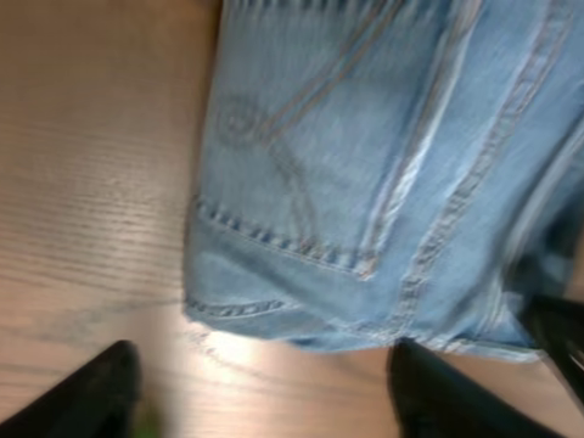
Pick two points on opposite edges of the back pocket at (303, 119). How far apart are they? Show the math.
Physical size ~ 13.0 cm
Opposite edges: (210, 104), (421, 138)
Size in pixels = sqrt((421 - 210)**2 + (138 - 104)**2) = 214 px
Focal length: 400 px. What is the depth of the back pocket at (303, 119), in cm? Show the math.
Depth = focal length * physical size / size in pixels = 400 * 13.0 / 214 = 24.3 cm
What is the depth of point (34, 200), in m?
0.241
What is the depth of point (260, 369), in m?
0.316
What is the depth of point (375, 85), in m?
0.229
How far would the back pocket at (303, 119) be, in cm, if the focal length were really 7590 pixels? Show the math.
Depth = focal length * physical size / size in pixels = 7590 * 13.0 / 214 = 461.1 cm
